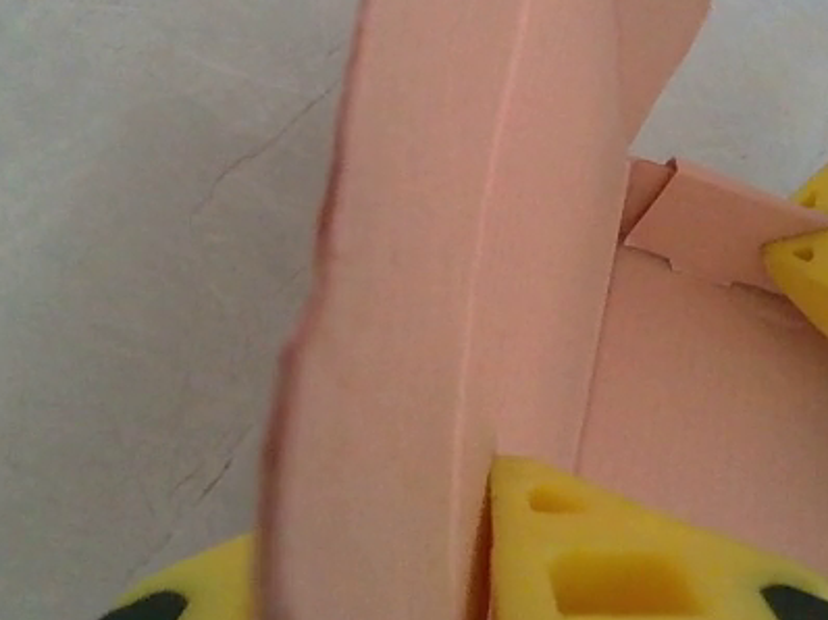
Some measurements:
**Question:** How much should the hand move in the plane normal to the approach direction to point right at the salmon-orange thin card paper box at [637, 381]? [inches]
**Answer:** 1.8 in right and 2.7 in down

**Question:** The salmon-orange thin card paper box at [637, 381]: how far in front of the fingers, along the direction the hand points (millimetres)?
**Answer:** 109 mm

